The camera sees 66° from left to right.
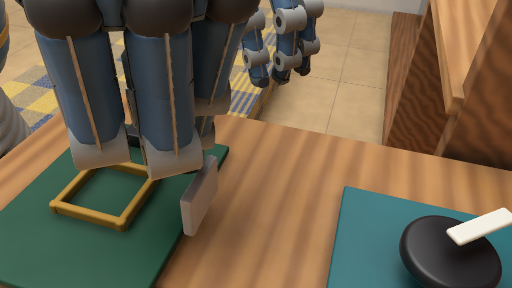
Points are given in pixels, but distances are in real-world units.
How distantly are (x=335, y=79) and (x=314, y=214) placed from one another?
6.190 feet

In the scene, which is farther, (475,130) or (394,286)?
(475,130)

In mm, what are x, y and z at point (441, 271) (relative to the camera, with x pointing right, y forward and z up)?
(110, 235, -76)

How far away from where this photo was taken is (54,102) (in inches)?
64.35

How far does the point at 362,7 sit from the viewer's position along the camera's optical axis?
9.561ft

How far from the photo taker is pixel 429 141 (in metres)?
0.872

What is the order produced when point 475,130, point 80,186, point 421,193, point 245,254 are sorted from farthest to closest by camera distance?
point 475,130, point 421,193, point 80,186, point 245,254

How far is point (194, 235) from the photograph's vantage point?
0.986ft

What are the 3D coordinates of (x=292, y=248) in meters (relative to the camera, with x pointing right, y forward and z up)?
(0.027, 0.294, -0.078)

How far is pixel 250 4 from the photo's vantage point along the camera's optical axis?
0.586ft

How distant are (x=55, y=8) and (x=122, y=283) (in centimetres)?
18.2

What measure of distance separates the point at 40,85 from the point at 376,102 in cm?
155.8

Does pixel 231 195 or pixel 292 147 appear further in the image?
pixel 292 147

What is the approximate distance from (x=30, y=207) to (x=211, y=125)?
0.162m

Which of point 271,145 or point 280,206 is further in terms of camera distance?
point 271,145

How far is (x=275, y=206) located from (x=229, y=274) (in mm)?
73

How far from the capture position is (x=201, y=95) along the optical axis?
0.225m

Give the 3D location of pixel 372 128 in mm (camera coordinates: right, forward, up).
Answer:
(526, 1787, 70)

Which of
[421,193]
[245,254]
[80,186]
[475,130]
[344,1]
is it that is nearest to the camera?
[245,254]

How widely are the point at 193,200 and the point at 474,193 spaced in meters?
0.247

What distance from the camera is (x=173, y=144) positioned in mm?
199

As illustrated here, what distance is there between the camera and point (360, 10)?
9.617 ft

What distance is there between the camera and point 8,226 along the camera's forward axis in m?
0.291
